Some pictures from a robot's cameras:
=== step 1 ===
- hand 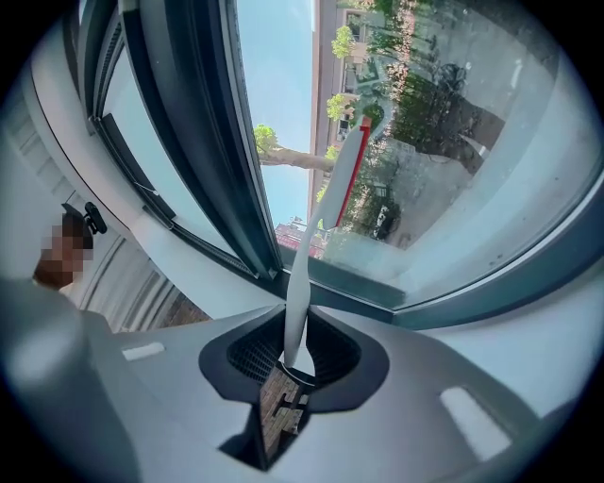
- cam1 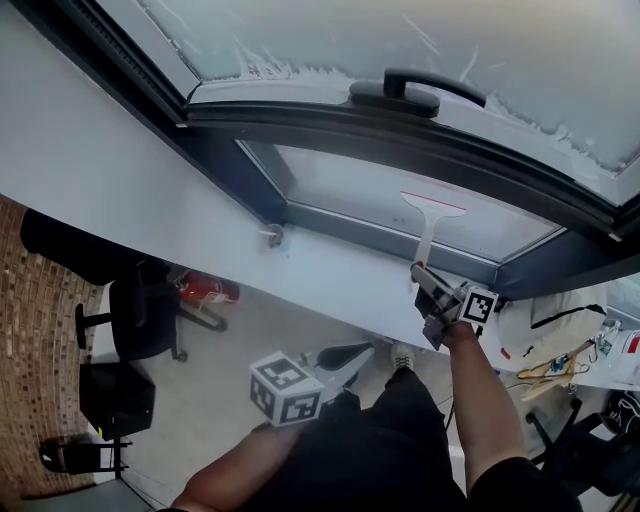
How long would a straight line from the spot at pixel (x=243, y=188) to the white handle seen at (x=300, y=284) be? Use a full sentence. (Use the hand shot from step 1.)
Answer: The direct distance between the spot at pixel (x=243, y=188) and the white handle seen at (x=300, y=284) works out to 25.3 cm.
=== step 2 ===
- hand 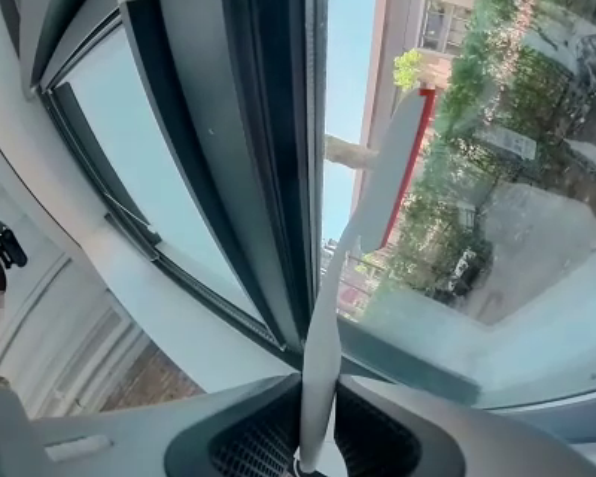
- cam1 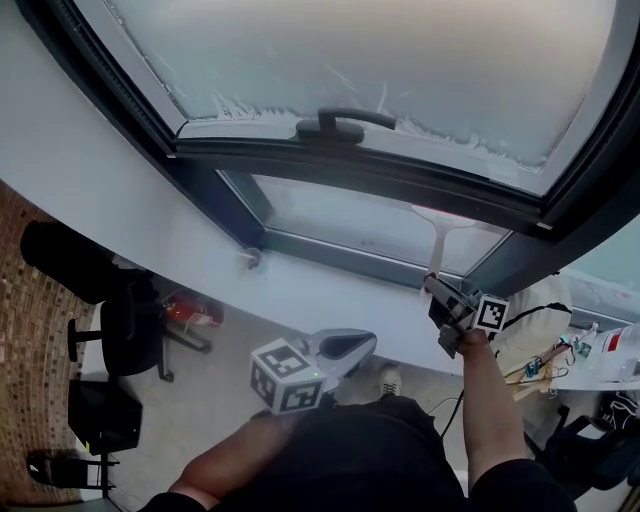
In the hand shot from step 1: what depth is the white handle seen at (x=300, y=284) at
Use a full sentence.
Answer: The photo places the white handle seen at (x=300, y=284) at a depth of 10.1 cm.
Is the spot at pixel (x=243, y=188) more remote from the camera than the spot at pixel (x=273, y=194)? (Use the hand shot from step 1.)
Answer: No.
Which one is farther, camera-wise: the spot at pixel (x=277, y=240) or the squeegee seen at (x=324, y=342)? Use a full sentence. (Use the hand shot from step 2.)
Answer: Of the pair the spot at pixel (x=277, y=240) and the squeegee seen at (x=324, y=342), the one farther out is the spot at pixel (x=277, y=240).
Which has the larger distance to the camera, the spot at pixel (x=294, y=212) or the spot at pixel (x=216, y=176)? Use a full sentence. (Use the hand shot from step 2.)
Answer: Between the spot at pixel (x=294, y=212) and the spot at pixel (x=216, y=176), the more distant from the lens is the spot at pixel (x=294, y=212).
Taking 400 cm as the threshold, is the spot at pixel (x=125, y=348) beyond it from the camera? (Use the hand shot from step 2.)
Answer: No.
